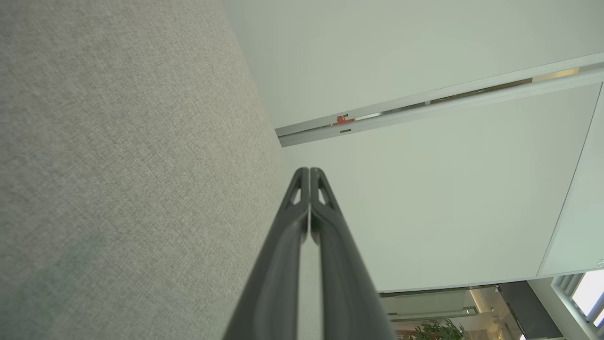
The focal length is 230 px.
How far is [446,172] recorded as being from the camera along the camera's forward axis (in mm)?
805

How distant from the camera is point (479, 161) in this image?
76.9 centimetres

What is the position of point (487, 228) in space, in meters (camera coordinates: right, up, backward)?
(0.744, -0.268, -0.903)

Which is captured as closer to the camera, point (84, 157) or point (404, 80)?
point (84, 157)

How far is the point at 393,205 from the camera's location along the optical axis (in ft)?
2.979

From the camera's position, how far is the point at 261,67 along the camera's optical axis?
0.683 meters

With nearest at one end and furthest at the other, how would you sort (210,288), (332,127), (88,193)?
(88,193) → (210,288) → (332,127)

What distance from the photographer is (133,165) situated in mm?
157

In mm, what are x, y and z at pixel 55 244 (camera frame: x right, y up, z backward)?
(-127, -43, -111)

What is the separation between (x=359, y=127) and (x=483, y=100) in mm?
369

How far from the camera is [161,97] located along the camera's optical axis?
189mm

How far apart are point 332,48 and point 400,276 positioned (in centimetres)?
109.1

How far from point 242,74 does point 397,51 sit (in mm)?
479

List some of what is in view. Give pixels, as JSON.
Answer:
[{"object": "green plant", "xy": [436, 329]}]

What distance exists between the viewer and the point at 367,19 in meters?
0.592

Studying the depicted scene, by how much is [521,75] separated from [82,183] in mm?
921

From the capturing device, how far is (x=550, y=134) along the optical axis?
69.1cm

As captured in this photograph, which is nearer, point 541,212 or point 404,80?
point 404,80
